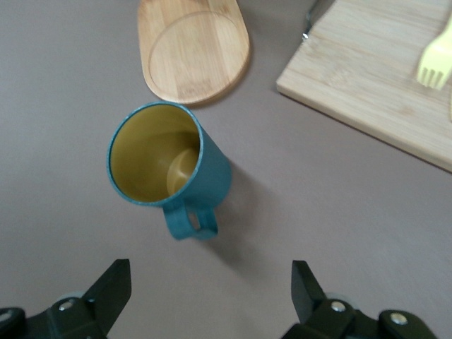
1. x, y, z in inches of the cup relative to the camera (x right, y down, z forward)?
(-2.6, -0.3, 11.4)
